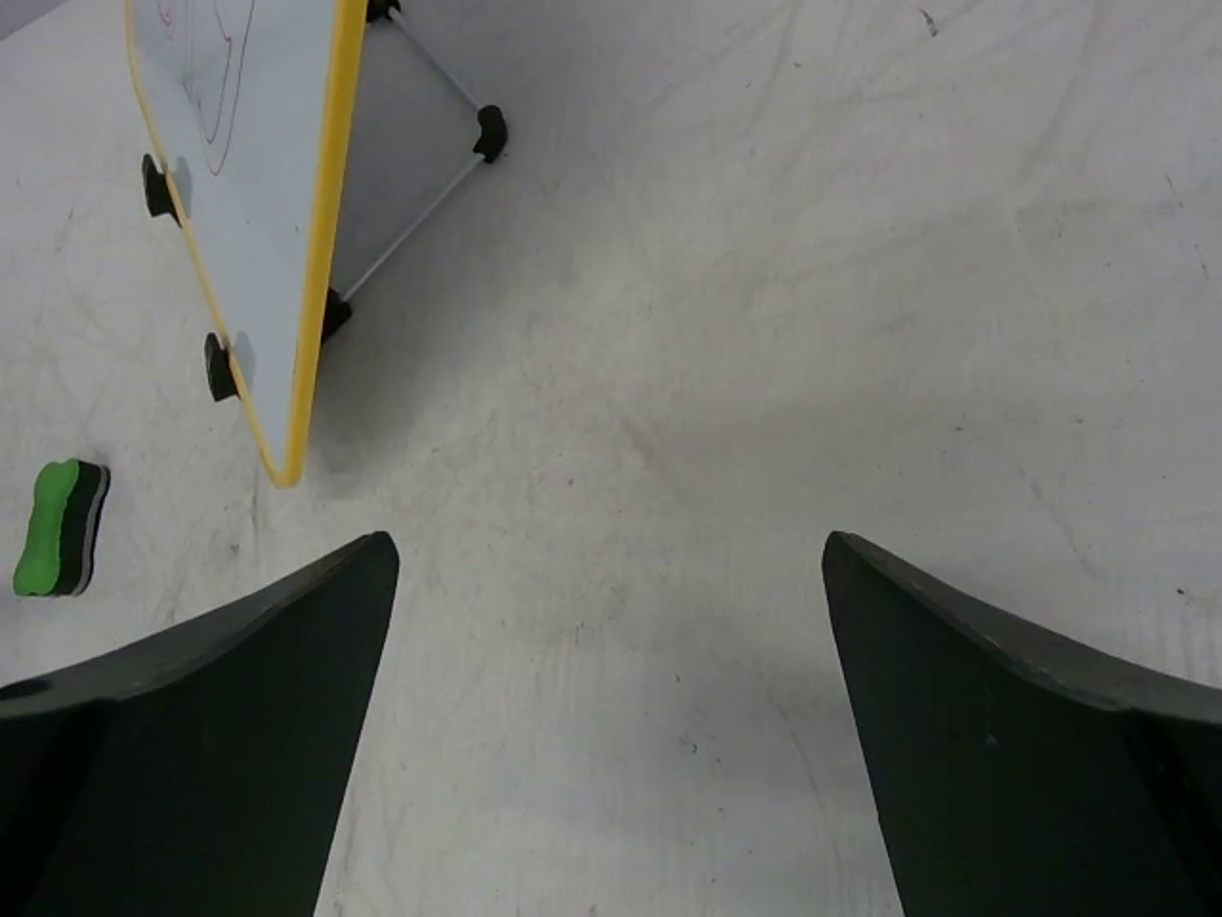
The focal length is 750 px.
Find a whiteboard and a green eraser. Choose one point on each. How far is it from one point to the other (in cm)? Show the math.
Whiteboard: pixel (243, 81), depth ≈ 24.9 cm
Green eraser: pixel (69, 488), depth ≈ 39.0 cm
Offset in the image plane ≈ 21.6 cm
Depth offset = 39.0 - 24.9 = 14.1 cm
Straight-line distance = √(offset in the image plane² + depth offset²) = √(21.6² + 14.1²) = 25.8 cm
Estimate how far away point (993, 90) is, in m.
0.23
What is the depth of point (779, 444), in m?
0.24
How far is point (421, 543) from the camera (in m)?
0.29
